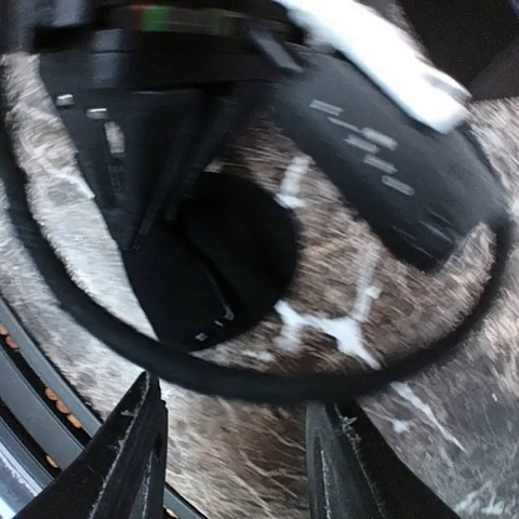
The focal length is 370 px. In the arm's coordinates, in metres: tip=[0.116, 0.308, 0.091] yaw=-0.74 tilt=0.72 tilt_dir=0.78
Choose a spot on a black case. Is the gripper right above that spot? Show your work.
Black case: at (505, 48)
Where the gripper would land: (231, 348)
Gap right in the image ≈ 0.122 m
Gap up in the image ≈ 0.129 m
Image right, in the arm's axes = (cos(yaw), sin(yaw)) = (cos(-0.74), sin(-0.74)) = (0.738, -0.674)
Image up, in the arm's axes = (-sin(yaw), cos(yaw)) = (0.674, 0.738)
Move = gap right × image right + gap up × image up = 0.122 × (0.738, -0.674) + 0.129 × (0.674, 0.738) = (0.177, 0.013) m
Target = tip + move = (0.116, 0.308) + (0.177, 0.013) = (0.293, 0.321) m
Length of the move = √(0.177² + 0.013²) = 0.177 m
Lined up (within 0.02 m)? 0.177 ≥ 0.02, so no
